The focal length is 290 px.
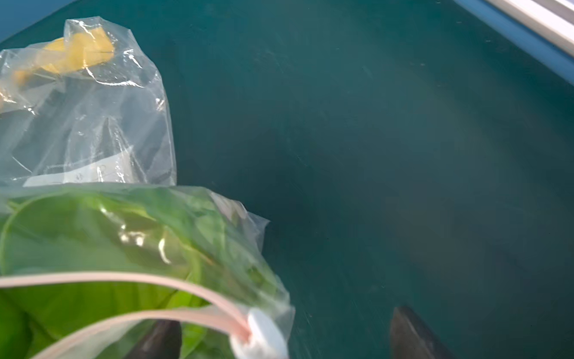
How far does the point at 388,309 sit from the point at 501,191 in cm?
14.1

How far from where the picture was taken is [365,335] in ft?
0.777

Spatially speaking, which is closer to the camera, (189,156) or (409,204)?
(409,204)

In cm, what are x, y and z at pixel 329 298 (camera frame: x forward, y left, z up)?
(24.9, -3.5, -9.3)

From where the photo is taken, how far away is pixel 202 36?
15.04 inches

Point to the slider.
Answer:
(262, 344)

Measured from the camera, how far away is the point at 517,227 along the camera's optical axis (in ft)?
0.829

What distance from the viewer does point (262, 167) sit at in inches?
11.80

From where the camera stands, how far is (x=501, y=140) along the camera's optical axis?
28.1cm

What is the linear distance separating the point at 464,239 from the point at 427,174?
0.197ft

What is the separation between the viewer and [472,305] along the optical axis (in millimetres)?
236

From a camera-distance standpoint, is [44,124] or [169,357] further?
[44,124]

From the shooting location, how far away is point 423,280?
24.6 cm

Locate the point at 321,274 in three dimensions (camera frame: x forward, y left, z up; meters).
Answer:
(0.256, -0.030, -0.076)

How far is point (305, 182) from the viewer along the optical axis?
288 millimetres

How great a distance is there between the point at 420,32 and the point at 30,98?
1.615ft

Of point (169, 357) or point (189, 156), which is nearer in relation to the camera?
point (169, 357)

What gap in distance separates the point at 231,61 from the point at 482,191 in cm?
30.2
